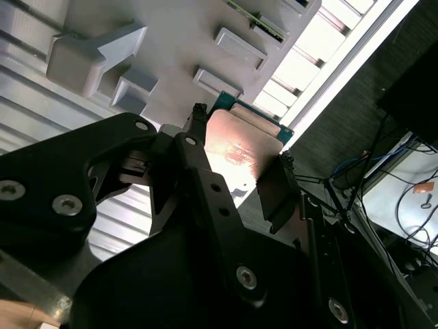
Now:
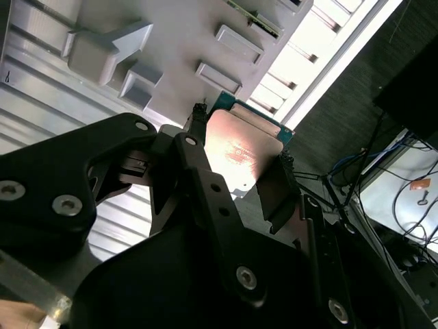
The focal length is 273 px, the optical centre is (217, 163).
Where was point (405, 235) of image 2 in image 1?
[408, 239]
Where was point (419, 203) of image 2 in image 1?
[422, 206]
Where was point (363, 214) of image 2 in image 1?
[366, 218]
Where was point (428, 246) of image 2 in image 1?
[431, 250]
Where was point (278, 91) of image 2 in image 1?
[282, 98]
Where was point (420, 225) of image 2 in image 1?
[423, 228]
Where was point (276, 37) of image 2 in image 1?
[281, 41]
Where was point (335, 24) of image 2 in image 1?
[344, 26]
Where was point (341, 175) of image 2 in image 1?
[343, 178]
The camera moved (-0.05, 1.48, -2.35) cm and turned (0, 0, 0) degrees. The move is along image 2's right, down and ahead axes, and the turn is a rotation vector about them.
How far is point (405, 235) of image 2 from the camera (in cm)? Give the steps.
In image 1: (408, 239)
Lens distortion: small
With the camera's turn undone = (408, 239) rotated by (0, 0, 0) degrees = (408, 239)
Shift in y = 239 − 235 = 4 px, too small to triangulate
Depth ≈ 148.7 cm
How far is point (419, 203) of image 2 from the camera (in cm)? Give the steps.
In image 1: (422, 206)
Lens distortion: small
With the camera's turn undone = (422, 206) rotated by (0, 0, 0) degrees = (422, 206)
Shift in x = 422 − 419 = 3 px, too small to triangulate
Depth ≈ 136.2 cm
